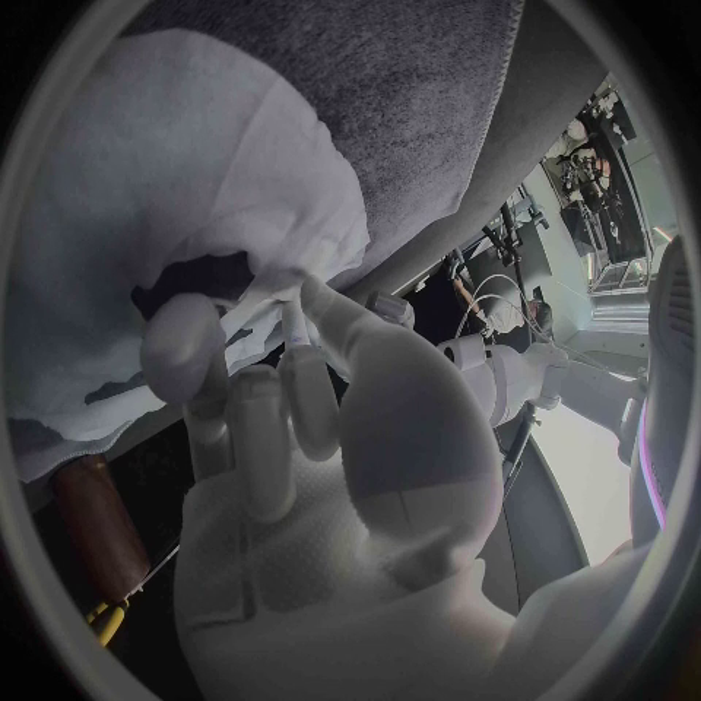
Input: As seen in the photo, which lies farther from the camera: the spot at (421, 143) or the spot at (459, 262)? Use a full sentence.
Output: Between the spot at (459, 262) and the spot at (421, 143), the one that lies farther from the camera is the spot at (459, 262).
Input: distance from camera to the spot at (240, 357)? Use a full sentence.
Output: The spot at (240, 357) sits 190 millimetres from the camera.
Input: How far back from the lens is the spot at (428, 138)? Use a full sentence.
Output: The spot at (428, 138) has a depth from the camera of 67 millimetres.
Input: Find the distance between the spot at (313, 186) and the camera. Use a full sentence.
Output: Along the camera's viewing axis, the spot at (313, 186) is 65 millimetres out.
Input: please estimate depth for the spot at (336, 180)
Use a full sentence.
Output: The z-distance from the camera to the spot at (336, 180) is 69 millimetres.
Input: What's the z-distance of the spot at (352, 222) from the camera? Use a full sentence.
Output: In camera coordinates, the spot at (352, 222) has a depth of 106 millimetres.
